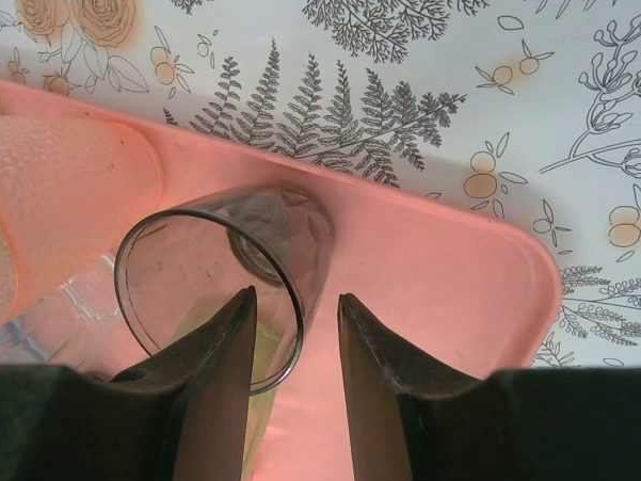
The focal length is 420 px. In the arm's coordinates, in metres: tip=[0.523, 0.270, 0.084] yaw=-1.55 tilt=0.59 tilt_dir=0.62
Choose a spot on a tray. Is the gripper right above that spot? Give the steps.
Tray: pixel (438, 269)
Where the gripper would land: (343, 240)
Gap right in the picture ≈ 0.045 m
Gap up in the picture ≈ -0.009 m
Picture right, in the arm's axes = (cos(yaw), sin(yaw)) = (cos(-1.55), sin(-1.55)) = (0.021, -1.000)
Picture up, in the arm's axes = (-sin(yaw), cos(yaw)) = (1.000, 0.021)
Move = gap right × picture right + gap up × picture up = 0.045 × (0.021, -1.000) + (-0.009) × (1.000, 0.021) = (-0.008, -0.045) m
New position = tip + move = (0.523, 0.270) + (-0.008, -0.045) = (0.515, 0.225) m
Length of the move = √((-0.008)² + (-0.045)²) = 0.046 m
Lined up (within 0.02 m)? 0.046 ≥ 0.02, so no
